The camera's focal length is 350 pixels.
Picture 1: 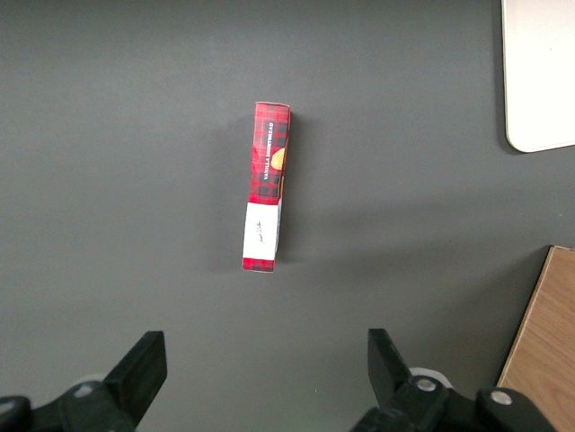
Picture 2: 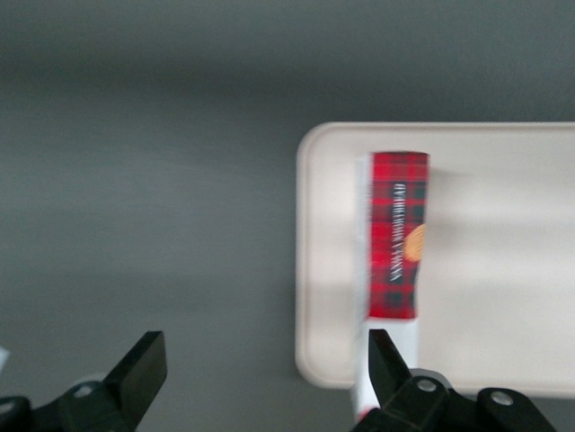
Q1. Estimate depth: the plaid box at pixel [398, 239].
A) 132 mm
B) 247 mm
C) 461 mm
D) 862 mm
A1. B)

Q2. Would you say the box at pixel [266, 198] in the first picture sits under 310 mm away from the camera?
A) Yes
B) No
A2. B)

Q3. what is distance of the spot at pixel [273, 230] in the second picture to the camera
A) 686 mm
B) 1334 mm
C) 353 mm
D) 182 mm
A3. C)

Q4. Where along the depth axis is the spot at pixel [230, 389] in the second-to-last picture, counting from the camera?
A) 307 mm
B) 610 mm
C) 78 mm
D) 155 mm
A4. B)

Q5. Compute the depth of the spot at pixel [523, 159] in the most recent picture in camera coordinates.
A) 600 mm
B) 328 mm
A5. B)

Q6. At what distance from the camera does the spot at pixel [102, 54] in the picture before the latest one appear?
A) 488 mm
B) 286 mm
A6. A)

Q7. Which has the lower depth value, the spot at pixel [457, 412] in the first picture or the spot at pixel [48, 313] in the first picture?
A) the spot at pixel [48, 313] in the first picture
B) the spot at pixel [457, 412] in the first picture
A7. B)

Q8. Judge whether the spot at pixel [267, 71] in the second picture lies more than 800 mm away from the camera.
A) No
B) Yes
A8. A)

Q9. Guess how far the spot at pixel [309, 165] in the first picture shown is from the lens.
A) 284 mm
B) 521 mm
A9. B)

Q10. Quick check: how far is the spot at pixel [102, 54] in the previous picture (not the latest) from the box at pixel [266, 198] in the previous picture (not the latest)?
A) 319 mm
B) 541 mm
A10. A)

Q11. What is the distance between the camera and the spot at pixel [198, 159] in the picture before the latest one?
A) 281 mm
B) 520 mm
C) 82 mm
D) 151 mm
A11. B)

